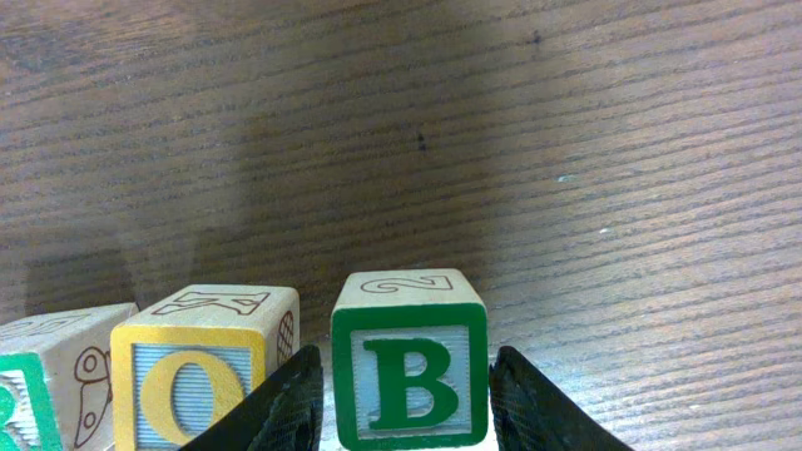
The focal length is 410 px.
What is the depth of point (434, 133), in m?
0.10
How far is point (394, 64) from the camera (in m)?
0.10
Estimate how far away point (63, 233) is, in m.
0.10
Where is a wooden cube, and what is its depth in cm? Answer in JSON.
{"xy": [54, 343], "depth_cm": 8.0}
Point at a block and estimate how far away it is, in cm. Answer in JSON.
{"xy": [410, 315], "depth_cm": 7.8}
